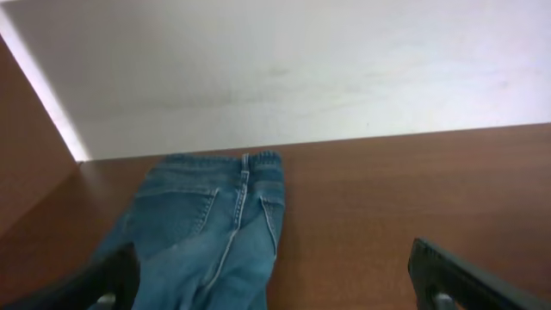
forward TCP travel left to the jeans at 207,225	9.2 inches
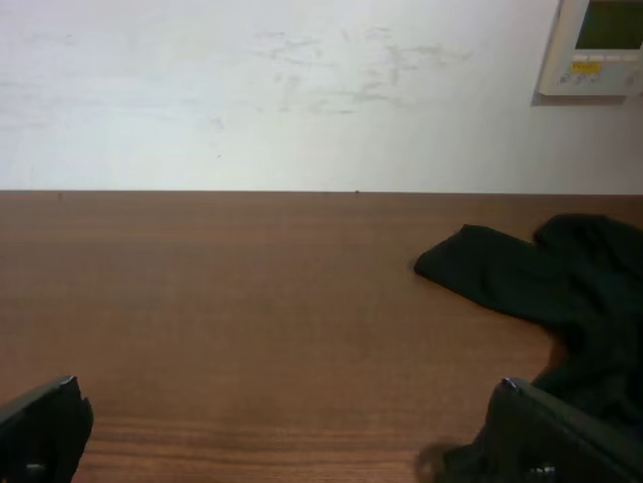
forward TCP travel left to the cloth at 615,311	9.5 inches
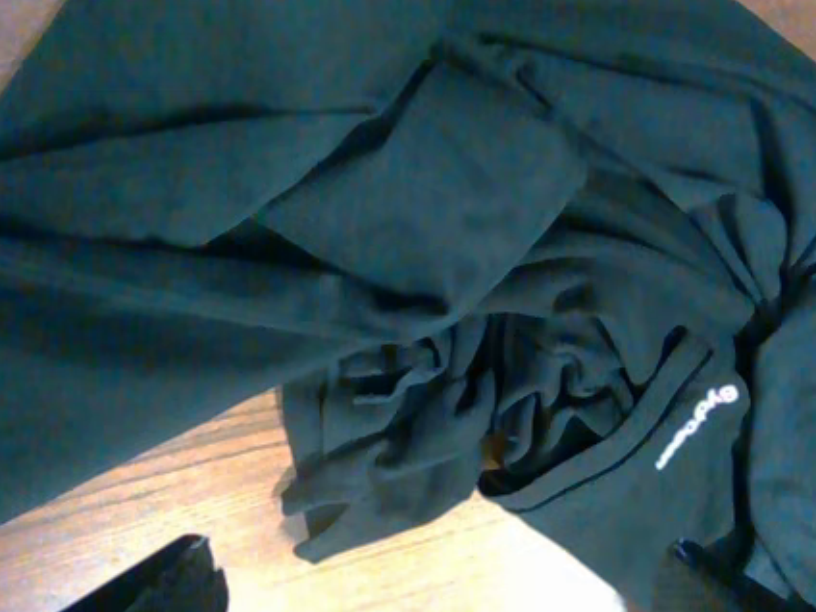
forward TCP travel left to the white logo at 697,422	6.8 inches
